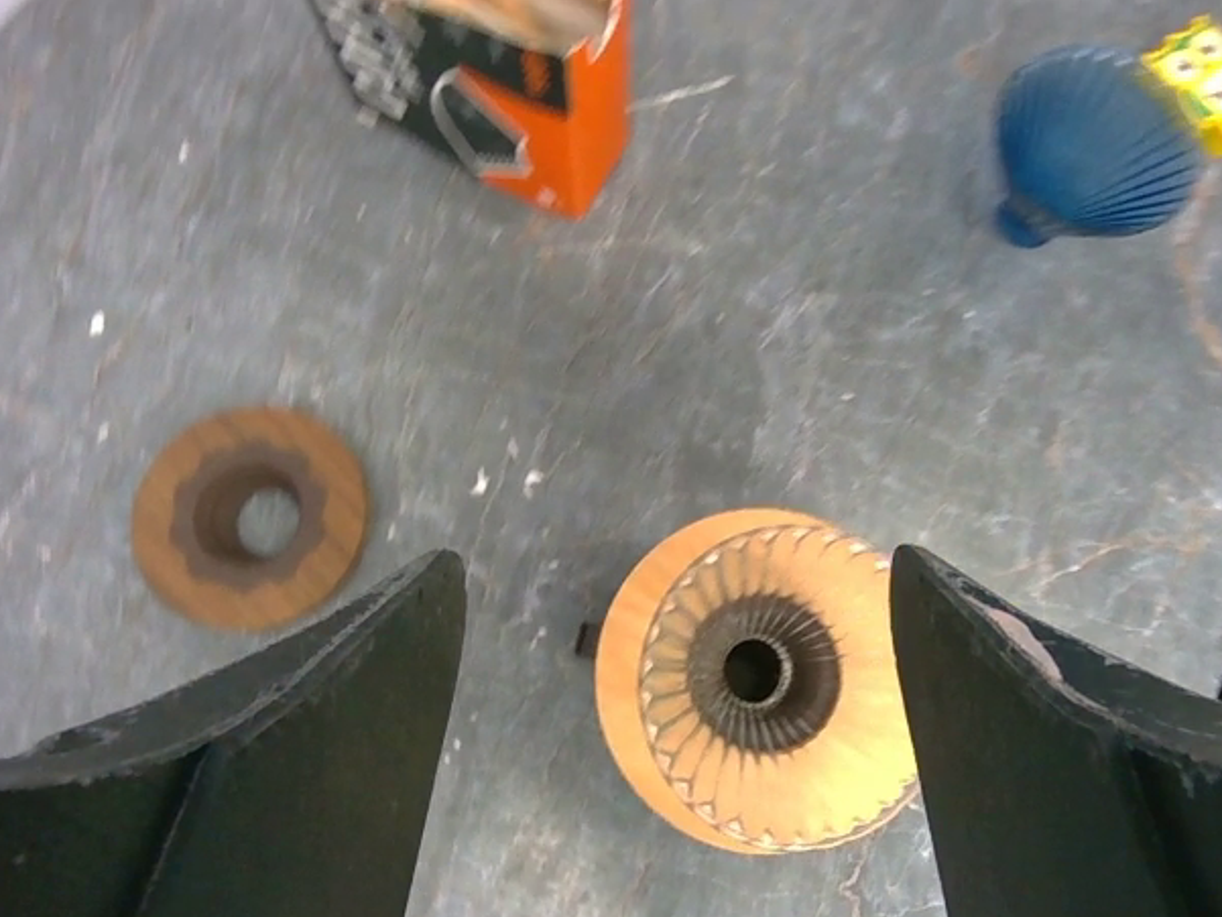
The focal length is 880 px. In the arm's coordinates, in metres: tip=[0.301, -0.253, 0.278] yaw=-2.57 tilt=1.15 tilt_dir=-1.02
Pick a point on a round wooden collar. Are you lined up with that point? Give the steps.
Round wooden collar: at (255, 450)
Spot straight below the gripper: (663, 637)
Error right in the picture: about -0.179 m
Error up in the picture: about 0.086 m
Picture right, in the arm's axes = (cos(yaw), sin(yaw)) = (cos(-2.57), sin(-2.57)) = (-0.841, -0.541)
Picture up, in the arm's axes = (-sin(yaw), cos(yaw)) = (0.541, -0.841)
Move = error right * picture right + error up * picture up = -0.179 * (-0.841, -0.541) + 0.086 * (0.541, -0.841) = (0.197, 0.025) m
Target = tip + move = (0.301, -0.253) + (0.197, 0.025) = (0.498, -0.228) m
Distance to move = sqrt(0.197^2 + 0.025^2) = 0.199 m
Lined up (within 0.02 m)? 0.199 >= 0.02, so no
